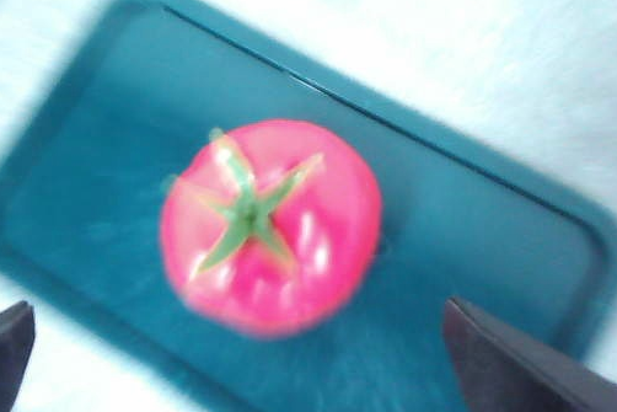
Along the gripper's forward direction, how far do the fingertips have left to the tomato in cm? Around 6.2 cm forward.
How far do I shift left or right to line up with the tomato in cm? 1.0 cm right, roughly.
